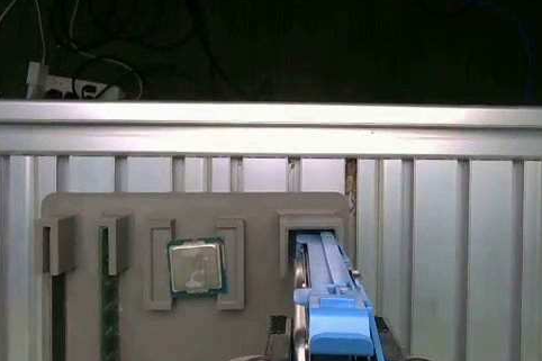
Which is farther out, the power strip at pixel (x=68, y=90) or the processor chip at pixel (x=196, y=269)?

power strip

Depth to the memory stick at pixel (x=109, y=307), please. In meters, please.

0.284

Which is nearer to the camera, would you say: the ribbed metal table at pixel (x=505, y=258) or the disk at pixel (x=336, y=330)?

disk

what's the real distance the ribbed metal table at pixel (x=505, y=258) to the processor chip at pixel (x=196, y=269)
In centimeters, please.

21.6

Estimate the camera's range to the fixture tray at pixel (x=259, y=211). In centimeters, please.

30.2

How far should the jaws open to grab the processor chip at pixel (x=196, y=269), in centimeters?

3.6

